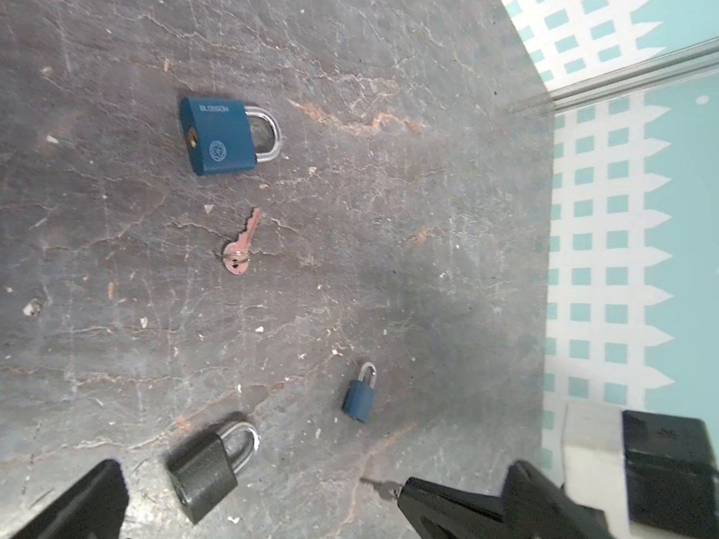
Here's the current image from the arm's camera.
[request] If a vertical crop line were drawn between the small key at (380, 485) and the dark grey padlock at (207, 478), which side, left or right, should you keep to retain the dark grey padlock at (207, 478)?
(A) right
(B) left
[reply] (B)
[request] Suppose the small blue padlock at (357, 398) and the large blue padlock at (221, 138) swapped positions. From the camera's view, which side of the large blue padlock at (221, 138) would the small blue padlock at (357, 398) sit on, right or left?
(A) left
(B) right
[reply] (A)
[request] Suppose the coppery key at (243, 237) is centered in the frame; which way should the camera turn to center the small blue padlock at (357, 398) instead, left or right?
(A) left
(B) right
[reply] (B)
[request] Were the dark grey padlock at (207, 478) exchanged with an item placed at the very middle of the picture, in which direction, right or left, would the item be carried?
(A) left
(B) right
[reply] (A)
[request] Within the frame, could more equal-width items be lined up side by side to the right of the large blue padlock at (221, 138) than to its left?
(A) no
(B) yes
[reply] (B)
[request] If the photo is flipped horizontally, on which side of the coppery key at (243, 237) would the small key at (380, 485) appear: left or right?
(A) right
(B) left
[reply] (B)
